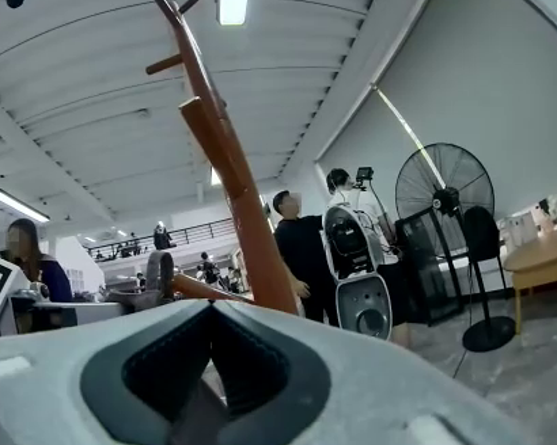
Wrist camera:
**Estimate the true distance between the surface at <353, 265> and the coat stand at <226, 156>. I need it in meters. Just the number.**
1.36

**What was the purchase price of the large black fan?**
The price of the fan cannot be determined from the photo.

**What is the depth value of the surface at <329, 151>? I need it in meters. Just the number.**
3.37

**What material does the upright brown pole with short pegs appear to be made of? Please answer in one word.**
Wood

**Need the farther of the surface at <60, 257> and the coat stand at <226, 156> from the camera.**
surface at <60, 257>

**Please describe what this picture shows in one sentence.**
The picture shows a large indoor space with a white ceiling, where a brown pole with pegs rises in front of several people, a black pedestal fan stands to the right, and a dark-lined gripper is visible at the bottom.

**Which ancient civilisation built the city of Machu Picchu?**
The Inca civilisation

